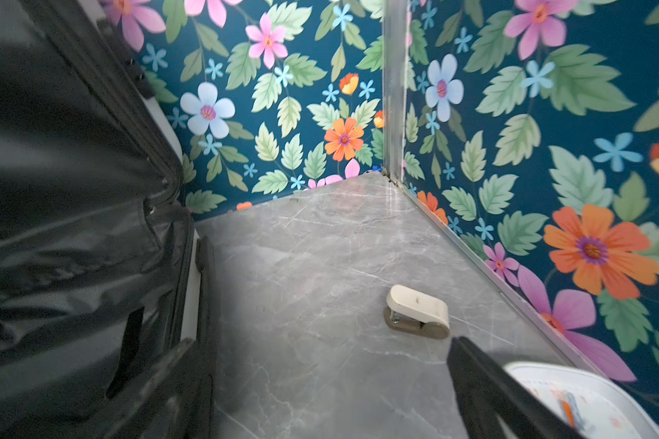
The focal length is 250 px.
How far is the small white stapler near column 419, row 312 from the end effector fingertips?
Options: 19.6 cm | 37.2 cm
19.6 cm
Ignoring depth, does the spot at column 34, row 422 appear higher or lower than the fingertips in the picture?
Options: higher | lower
lower
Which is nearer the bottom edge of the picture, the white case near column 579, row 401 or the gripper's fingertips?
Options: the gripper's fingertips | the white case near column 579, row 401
the white case near column 579, row 401
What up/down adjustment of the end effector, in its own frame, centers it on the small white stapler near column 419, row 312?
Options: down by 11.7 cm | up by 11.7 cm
down by 11.7 cm
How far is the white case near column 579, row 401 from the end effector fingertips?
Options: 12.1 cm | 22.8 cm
22.8 cm
